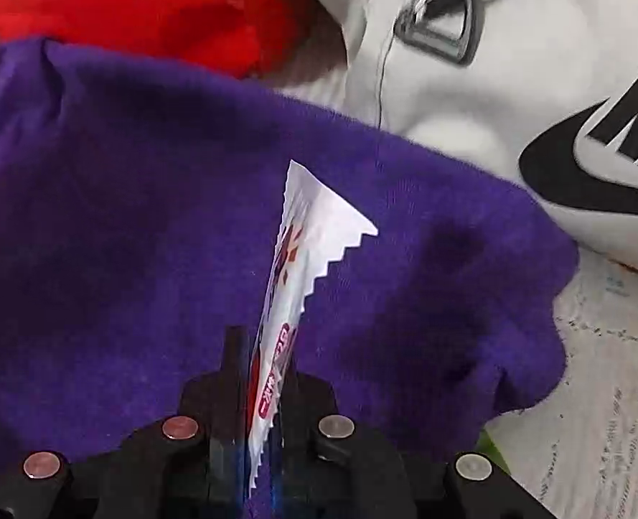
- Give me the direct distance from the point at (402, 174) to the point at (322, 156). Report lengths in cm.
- 3.6 cm
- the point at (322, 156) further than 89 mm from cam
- yep
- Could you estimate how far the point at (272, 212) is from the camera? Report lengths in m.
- 0.192 m
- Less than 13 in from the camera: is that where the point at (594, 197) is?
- yep
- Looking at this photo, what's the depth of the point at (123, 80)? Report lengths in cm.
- 20.4 cm
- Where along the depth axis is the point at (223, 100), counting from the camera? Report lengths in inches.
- 7.5 in
